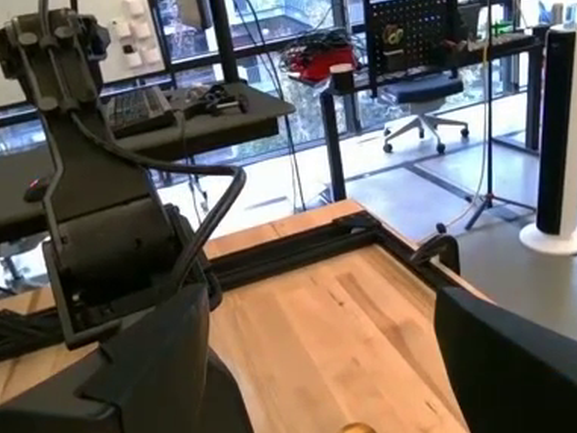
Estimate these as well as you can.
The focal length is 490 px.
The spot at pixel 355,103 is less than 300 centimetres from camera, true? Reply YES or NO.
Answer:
NO
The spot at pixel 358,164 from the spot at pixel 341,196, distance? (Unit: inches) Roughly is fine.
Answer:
It's about 29 inches.
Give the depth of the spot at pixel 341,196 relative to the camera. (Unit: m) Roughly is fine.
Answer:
Approximately 2.92 metres.
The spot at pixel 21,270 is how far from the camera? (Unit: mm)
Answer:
I'd say 2385 millimetres.
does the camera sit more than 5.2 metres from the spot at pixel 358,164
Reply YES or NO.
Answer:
NO
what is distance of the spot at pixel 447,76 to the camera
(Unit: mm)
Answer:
Approximately 3442 millimetres.
